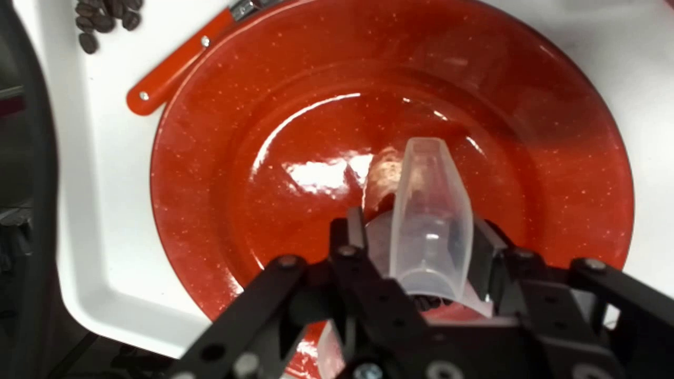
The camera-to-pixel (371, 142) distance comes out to 0.21 metres.
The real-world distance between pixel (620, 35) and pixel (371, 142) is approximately 0.12 metres.
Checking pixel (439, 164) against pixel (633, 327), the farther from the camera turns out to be pixel (439, 164).
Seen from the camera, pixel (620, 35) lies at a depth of 0.17 metres.
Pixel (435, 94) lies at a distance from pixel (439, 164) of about 0.04 metres.
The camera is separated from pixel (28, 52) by 0.21 metres.
